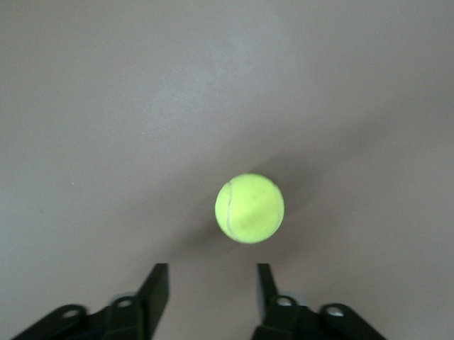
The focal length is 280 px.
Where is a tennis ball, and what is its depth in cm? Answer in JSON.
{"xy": [250, 202], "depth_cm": 24.3}
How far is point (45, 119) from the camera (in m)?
0.27
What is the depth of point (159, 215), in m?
0.29
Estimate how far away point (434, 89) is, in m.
0.27
